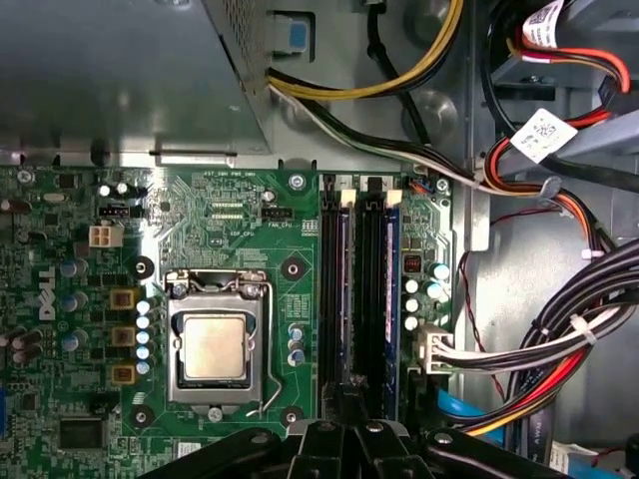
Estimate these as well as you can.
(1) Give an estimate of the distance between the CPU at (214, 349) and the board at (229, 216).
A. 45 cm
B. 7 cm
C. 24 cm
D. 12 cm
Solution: B
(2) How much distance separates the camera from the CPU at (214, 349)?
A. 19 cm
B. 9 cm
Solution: A
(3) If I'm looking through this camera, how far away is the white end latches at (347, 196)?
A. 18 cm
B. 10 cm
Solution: A
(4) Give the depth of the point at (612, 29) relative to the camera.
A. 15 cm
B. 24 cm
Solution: A
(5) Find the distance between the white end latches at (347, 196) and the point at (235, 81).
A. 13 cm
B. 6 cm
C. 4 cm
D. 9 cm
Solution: D
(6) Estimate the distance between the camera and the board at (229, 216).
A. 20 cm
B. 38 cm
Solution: A
